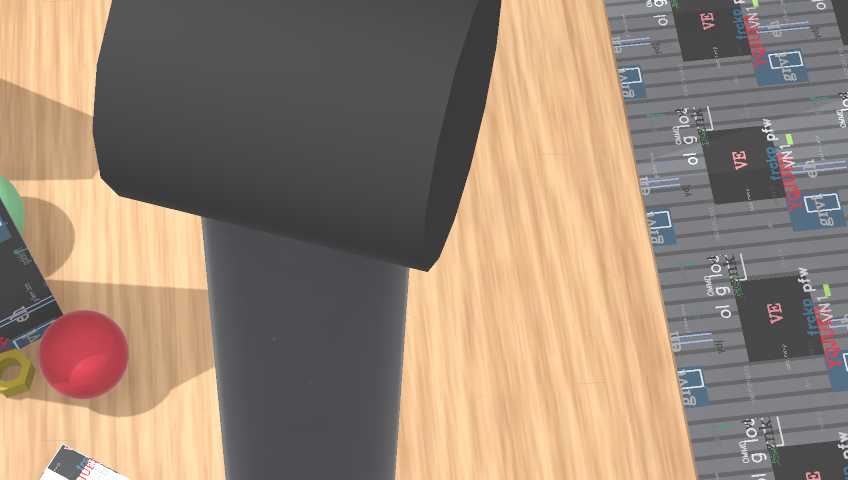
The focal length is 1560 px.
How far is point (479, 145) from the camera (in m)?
1.09
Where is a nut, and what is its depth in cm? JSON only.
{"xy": [22, 379], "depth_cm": 100.3}
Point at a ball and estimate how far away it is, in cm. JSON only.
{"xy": [83, 354], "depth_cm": 96.7}
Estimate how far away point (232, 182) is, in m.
0.47
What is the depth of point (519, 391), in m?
1.01
